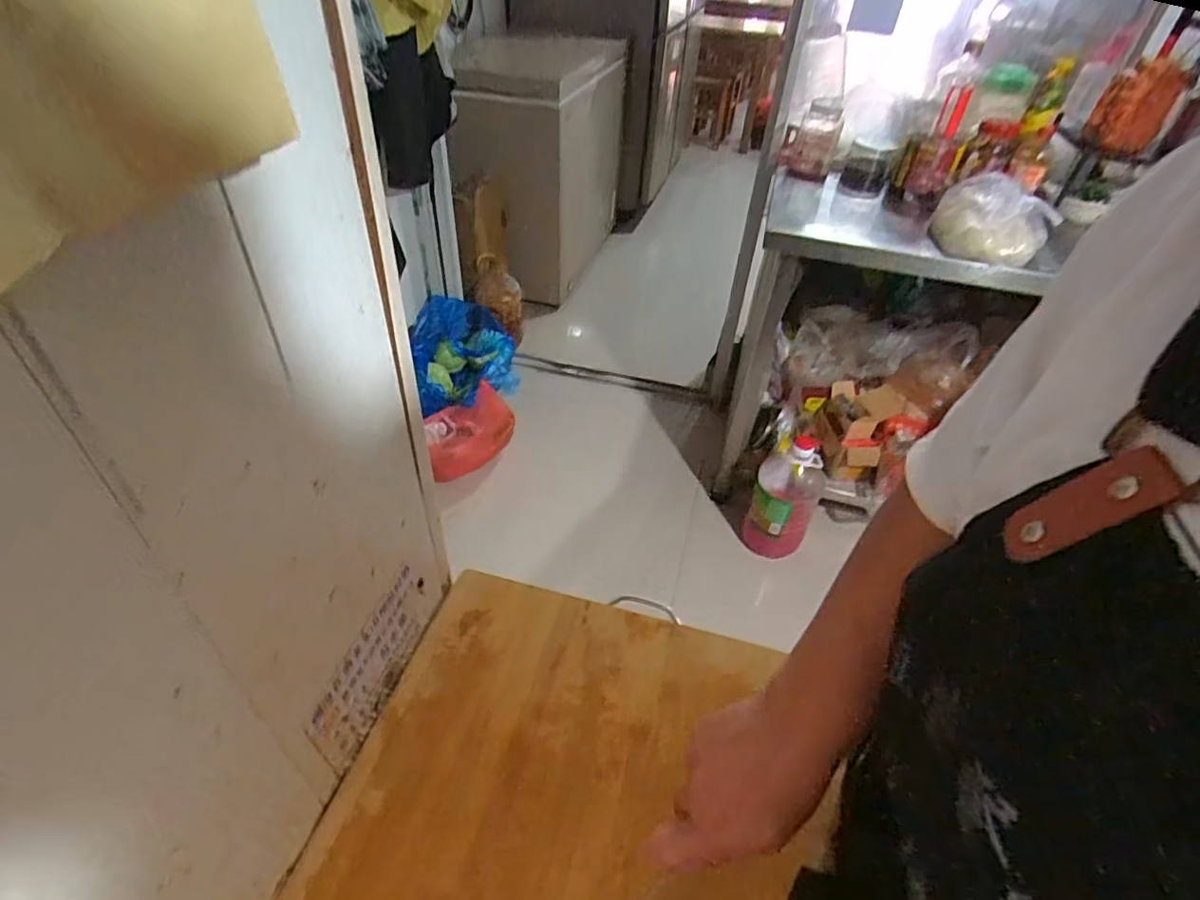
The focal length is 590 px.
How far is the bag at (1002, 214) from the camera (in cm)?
109.8
